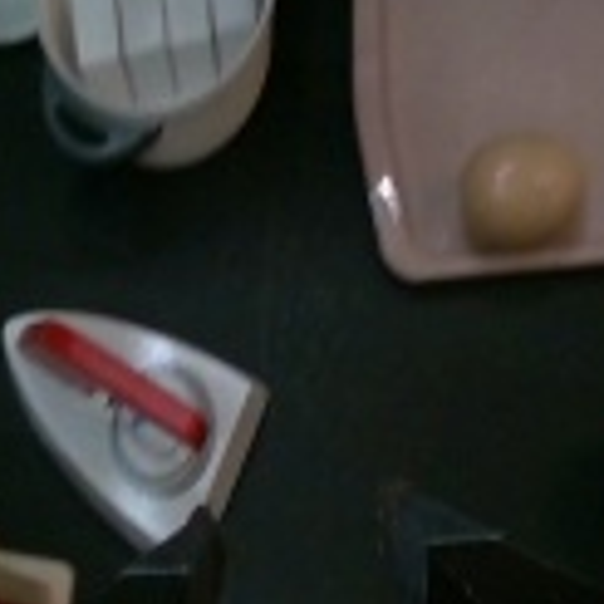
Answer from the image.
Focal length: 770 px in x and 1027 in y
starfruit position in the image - no starfruit in view
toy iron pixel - <139, 410>
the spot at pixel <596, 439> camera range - 37 centimeters
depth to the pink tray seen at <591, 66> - 42 centimeters
